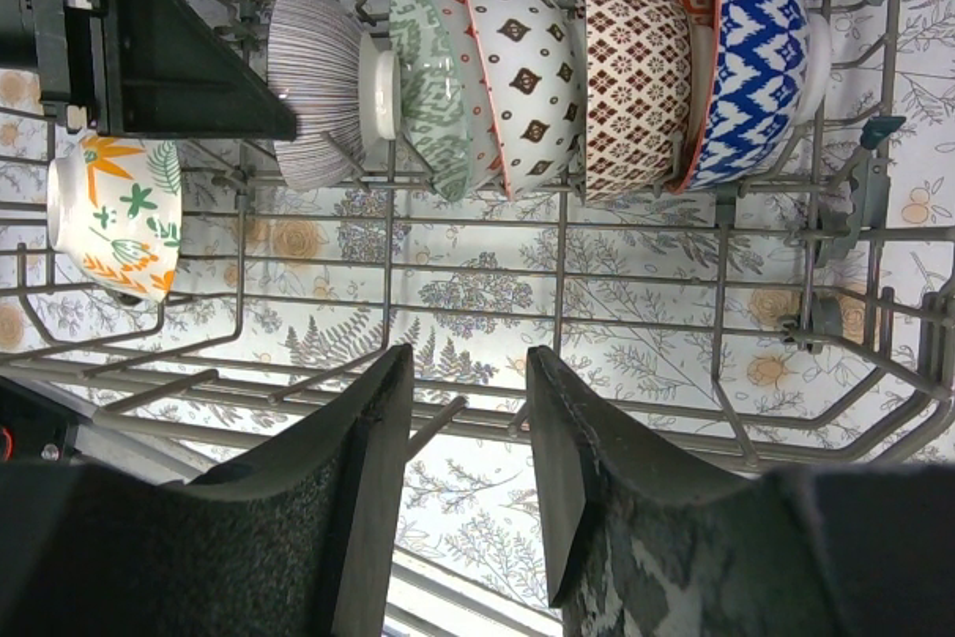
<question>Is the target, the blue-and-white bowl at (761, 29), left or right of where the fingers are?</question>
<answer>right</answer>
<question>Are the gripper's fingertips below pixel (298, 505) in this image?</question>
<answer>no</answer>
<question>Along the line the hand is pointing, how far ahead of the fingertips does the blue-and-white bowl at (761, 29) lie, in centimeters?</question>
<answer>~13.5 centimeters</answer>
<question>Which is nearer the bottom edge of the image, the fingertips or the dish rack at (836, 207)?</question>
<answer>the fingertips</answer>
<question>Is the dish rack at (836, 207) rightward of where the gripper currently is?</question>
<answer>yes</answer>
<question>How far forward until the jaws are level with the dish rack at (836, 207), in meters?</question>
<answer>~0.170 meters</answer>
